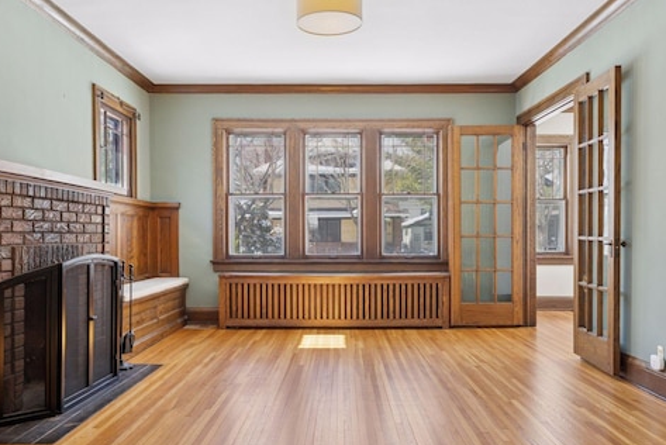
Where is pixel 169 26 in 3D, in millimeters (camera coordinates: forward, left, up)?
(4789, 1409, 1692)

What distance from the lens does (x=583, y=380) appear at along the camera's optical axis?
3.95m

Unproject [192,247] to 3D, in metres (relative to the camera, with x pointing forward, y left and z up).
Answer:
(6.65, 1.72, -0.31)

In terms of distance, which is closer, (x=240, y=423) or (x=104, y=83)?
(x=240, y=423)

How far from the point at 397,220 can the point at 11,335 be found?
4556mm

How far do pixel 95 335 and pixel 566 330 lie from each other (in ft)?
16.1

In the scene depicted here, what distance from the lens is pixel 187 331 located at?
614 centimetres

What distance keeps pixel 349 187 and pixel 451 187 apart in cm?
124

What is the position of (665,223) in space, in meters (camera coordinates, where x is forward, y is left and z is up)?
(3.60, -2.21, -0.01)

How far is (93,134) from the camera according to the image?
17.0 feet

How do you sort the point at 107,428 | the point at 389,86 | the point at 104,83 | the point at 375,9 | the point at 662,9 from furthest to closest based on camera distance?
the point at 389,86 → the point at 104,83 → the point at 375,9 → the point at 662,9 → the point at 107,428

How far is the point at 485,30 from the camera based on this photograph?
4.90 m

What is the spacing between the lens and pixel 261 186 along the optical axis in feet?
22.1

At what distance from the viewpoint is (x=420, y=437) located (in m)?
2.83

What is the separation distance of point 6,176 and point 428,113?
4.81 meters

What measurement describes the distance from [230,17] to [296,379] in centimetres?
299

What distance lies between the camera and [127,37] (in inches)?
200

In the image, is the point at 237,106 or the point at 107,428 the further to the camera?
the point at 237,106

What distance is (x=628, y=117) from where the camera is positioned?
13.3 feet

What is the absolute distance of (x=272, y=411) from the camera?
10.7ft

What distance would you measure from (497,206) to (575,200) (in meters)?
1.68

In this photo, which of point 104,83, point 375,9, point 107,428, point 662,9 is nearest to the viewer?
point 107,428

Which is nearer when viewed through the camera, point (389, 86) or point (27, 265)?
point (27, 265)
